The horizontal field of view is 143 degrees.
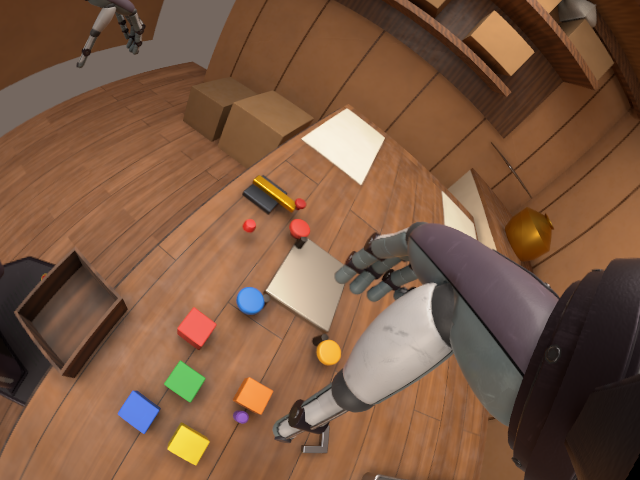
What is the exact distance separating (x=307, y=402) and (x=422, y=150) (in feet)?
7.32

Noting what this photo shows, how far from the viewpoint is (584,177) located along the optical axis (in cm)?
122.7

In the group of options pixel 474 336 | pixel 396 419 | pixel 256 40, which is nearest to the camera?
pixel 474 336

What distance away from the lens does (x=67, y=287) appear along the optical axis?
0.26m

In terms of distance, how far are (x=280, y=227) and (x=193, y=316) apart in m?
0.29

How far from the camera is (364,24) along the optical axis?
147.1 centimetres

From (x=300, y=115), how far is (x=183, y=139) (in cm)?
93.8

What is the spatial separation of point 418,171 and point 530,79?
1.34 m

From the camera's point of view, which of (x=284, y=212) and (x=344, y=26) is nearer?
(x=284, y=212)

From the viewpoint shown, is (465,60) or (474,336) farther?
(465,60)

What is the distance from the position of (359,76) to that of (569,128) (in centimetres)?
186.2

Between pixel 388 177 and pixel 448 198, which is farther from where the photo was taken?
pixel 448 198

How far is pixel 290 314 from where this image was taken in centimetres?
47.3

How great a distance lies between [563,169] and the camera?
1.48 metres

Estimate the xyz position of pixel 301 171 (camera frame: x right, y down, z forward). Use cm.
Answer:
(-5.4, -20.0, 73.3)

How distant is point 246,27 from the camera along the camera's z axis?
172.4 cm

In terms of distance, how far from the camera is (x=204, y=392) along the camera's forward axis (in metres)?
0.32

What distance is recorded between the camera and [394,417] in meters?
0.45

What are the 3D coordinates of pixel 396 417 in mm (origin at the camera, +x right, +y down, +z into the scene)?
(167, 388, 451)

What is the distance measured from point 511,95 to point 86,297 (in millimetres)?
2424

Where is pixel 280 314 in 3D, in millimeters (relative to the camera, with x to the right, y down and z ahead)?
(-74, 139, 463)

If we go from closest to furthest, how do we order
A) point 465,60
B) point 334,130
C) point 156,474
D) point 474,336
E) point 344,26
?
point 474,336, point 156,474, point 334,130, point 465,60, point 344,26

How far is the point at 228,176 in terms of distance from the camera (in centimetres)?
171.7
